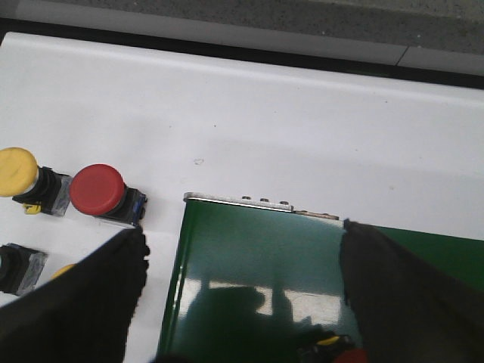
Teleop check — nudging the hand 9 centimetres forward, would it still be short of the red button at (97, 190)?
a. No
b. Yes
b
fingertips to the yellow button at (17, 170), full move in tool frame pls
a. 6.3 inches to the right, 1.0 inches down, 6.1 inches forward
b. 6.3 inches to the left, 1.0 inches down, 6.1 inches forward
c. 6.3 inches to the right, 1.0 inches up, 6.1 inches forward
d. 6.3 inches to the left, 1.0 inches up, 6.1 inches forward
b
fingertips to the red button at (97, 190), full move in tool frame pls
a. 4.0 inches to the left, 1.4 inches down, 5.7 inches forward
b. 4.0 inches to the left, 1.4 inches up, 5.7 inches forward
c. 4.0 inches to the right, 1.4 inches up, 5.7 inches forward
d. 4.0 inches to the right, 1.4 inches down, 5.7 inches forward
a
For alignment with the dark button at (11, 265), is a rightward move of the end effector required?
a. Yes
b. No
b
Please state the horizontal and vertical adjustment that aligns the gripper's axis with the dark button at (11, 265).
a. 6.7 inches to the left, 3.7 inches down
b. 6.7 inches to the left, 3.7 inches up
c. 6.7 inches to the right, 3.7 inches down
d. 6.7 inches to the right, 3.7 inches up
a
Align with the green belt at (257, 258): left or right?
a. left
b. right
b
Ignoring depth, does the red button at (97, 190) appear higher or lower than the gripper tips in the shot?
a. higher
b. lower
a
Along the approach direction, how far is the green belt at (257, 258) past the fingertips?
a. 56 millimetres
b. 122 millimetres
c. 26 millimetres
b
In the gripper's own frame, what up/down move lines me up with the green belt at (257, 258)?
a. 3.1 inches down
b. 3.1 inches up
a
